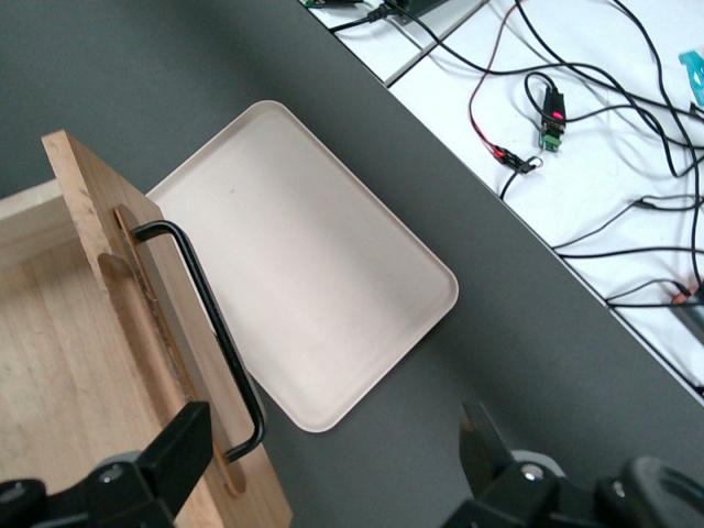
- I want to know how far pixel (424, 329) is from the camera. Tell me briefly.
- The estimated depth of pixel (424, 329) from the camera is 53.8 cm.
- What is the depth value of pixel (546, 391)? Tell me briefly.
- Measured from the camera, pixel (546, 391) is 53.1 cm away.
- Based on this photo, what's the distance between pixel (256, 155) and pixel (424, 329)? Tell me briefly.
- The distance separating pixel (256, 155) and pixel (424, 329) is roughly 32.3 cm.
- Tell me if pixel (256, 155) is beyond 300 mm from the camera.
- yes
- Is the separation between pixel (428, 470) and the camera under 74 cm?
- yes
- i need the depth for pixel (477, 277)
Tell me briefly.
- Pixel (477, 277) sits 55.5 cm from the camera.
